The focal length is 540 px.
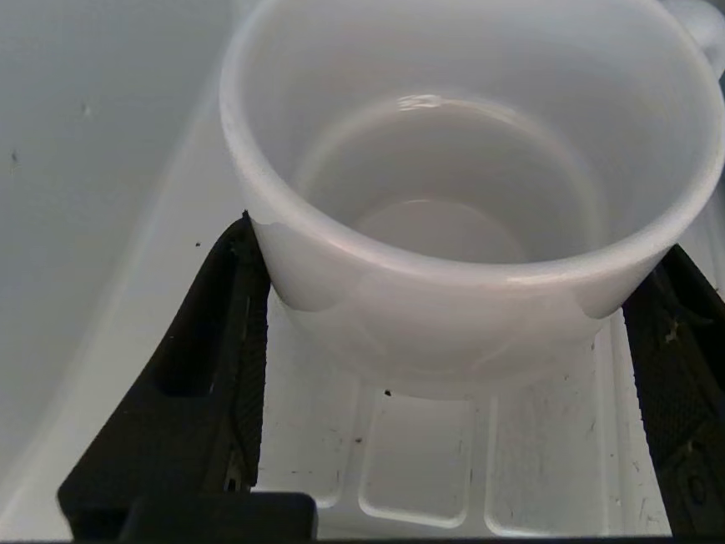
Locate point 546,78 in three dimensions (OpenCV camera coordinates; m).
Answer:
(0.041, -0.043, 0.117)

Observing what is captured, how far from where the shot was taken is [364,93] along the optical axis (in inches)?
4.94

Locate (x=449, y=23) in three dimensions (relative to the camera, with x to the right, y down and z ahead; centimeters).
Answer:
(1.9, -5.4, 11.6)

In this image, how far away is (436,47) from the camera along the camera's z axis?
0.12m

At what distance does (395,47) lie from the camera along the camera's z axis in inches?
4.71

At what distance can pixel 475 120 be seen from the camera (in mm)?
131

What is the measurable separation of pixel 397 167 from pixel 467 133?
0.02 m

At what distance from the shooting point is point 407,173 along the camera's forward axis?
0.466 ft

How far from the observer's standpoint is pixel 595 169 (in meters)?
0.12

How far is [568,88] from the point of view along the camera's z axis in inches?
4.53

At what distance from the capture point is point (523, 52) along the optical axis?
116mm

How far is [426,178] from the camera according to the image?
0.14 m

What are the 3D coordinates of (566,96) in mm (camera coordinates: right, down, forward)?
(45, -39, 117)

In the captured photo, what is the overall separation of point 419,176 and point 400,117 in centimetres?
1.7
